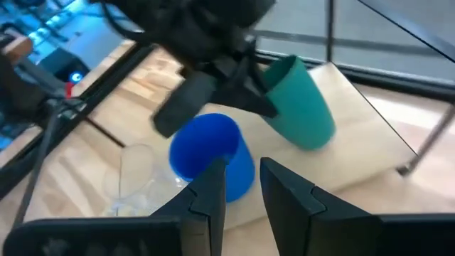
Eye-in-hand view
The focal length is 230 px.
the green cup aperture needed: 6.9 centimeters
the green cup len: 11.9 centimeters
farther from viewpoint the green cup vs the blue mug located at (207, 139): the blue mug
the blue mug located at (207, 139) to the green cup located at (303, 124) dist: 12.0 centimeters
